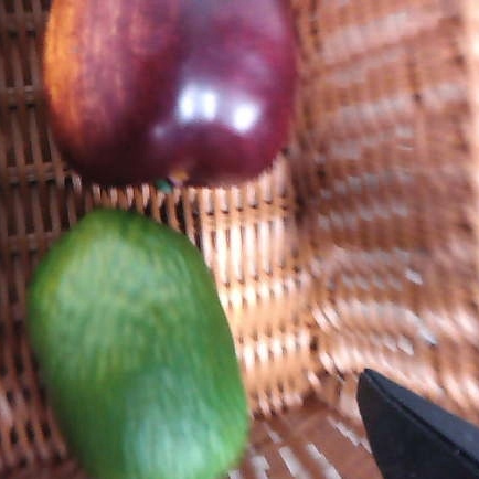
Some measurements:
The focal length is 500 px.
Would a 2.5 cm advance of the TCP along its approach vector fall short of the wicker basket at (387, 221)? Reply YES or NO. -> YES
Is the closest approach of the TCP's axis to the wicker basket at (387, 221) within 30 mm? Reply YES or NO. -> NO
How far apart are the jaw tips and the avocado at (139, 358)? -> 13 mm
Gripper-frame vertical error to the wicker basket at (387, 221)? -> up 31 mm
